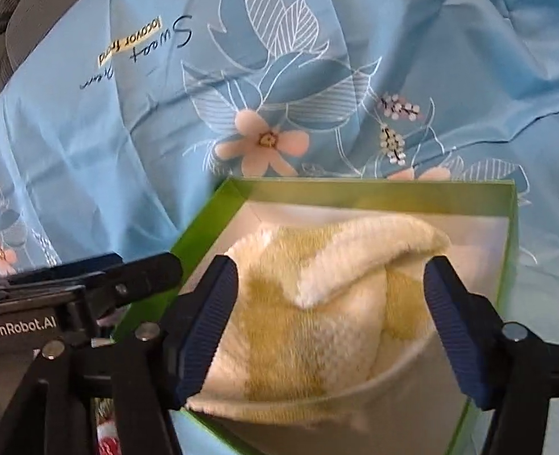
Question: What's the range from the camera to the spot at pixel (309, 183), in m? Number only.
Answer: 0.282

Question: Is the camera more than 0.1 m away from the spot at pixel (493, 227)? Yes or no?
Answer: yes

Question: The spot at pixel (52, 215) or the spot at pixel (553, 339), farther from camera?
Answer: spot at pixel (52, 215)

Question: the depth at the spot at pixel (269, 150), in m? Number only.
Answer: 0.335

